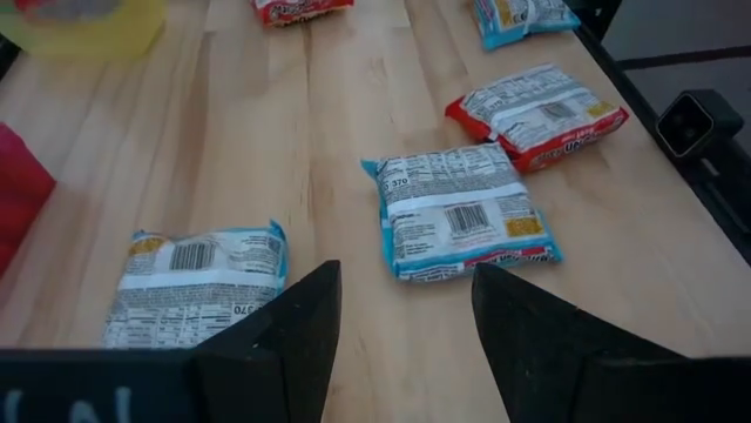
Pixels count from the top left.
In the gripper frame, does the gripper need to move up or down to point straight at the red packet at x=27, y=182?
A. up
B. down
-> B.
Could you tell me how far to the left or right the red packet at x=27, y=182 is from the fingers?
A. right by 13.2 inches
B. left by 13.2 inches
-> B.
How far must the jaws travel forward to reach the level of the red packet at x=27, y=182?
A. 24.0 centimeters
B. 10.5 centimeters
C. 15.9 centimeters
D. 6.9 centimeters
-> A.
